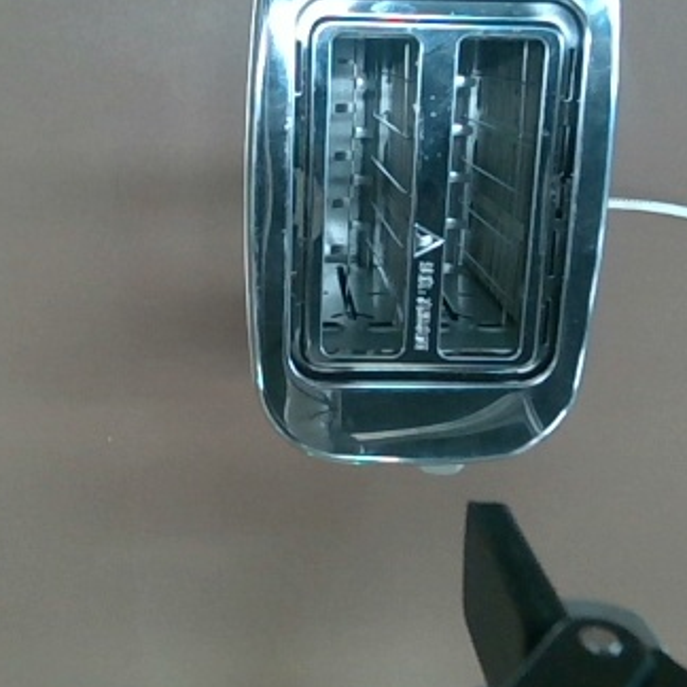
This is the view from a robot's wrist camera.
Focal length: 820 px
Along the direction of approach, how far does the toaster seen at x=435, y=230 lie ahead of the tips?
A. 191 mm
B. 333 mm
A
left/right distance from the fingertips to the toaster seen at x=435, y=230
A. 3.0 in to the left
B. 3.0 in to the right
B
